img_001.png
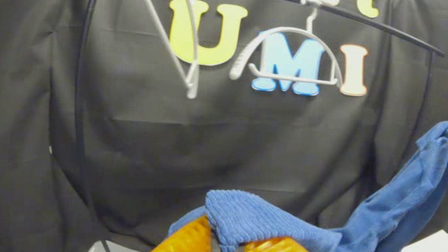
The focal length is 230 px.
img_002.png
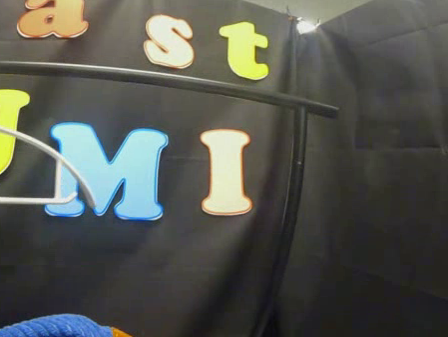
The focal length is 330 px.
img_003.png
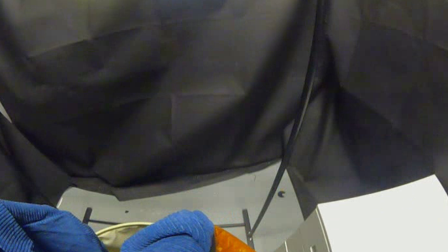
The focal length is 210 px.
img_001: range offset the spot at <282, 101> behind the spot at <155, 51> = 6.6 cm
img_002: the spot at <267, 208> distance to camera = 110.7 cm
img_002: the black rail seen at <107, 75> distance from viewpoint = 30.0 cm
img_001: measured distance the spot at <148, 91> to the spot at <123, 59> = 8.6 cm
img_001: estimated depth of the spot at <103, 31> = 34.1 cm
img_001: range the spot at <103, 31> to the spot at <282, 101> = 38.7 cm
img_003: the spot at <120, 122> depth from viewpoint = 82.7 cm
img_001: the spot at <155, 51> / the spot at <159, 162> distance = 24.1 cm
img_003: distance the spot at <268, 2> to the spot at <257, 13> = 7.9 cm
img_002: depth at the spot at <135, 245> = 91.0 cm
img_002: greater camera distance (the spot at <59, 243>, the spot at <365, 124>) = The spot at <365, 124>
